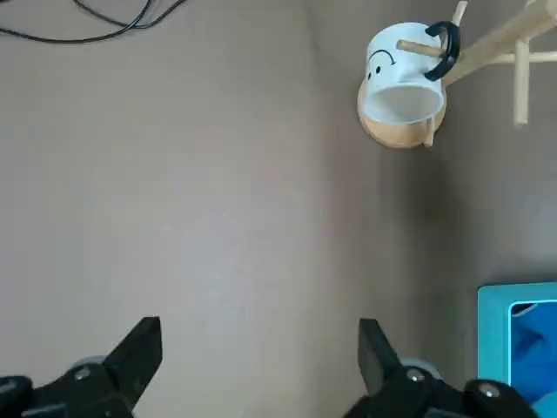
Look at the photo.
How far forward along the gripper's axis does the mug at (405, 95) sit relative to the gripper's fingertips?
Around 10.1 inches forward.
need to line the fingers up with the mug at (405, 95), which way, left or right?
Right.
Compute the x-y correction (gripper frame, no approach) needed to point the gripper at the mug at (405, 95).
Move the gripper 5.9 inches right and 6.2 inches up.
